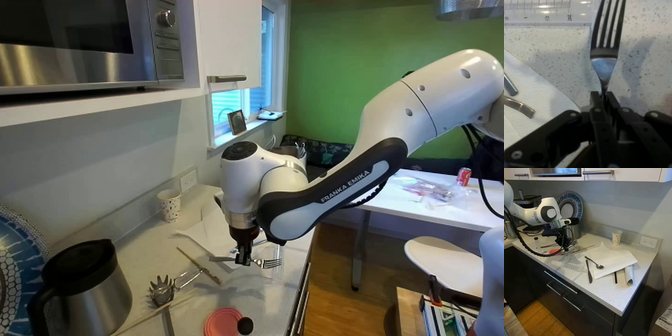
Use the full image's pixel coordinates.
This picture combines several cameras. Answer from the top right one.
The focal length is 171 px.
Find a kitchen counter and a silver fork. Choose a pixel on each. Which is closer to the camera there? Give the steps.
Kitchen counter: at (664, 28), depth ≈ 19.6 cm
Silver fork: at (604, 61), depth ≈ 15.8 cm
Depths: 15.8 < 19.6
Answer: silver fork
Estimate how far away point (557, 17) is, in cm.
21.4
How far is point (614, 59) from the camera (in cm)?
15.7
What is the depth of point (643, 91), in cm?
22.5
